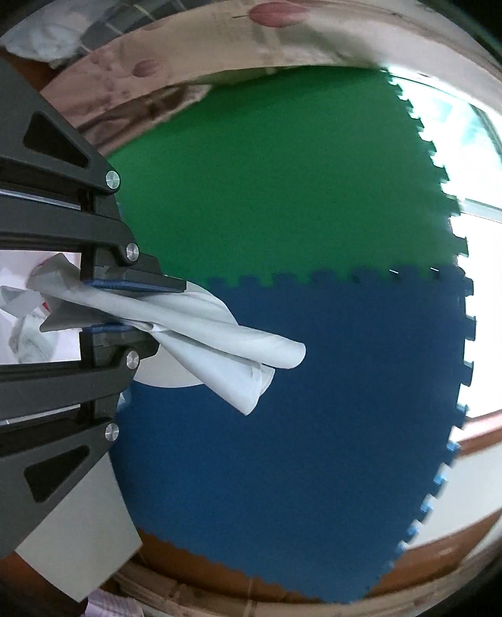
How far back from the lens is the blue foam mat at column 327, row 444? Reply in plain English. Looks like 38.0 centimeters.
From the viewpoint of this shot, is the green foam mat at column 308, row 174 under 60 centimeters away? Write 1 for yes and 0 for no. 1
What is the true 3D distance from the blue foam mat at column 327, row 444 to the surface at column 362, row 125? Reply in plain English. Roughly 68.2 centimeters in a straight line.
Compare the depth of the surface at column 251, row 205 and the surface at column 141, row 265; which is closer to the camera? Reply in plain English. Closer: the surface at column 141, row 265
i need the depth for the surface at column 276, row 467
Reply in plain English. Approximately 42.2 centimeters.
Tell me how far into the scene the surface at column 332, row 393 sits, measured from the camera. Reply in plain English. Maybe 38.4 centimeters.
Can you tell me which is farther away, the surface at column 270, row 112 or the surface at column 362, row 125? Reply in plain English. The surface at column 270, row 112, I'd say.
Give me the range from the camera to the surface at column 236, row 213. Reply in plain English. About 48.5 centimeters from the camera.
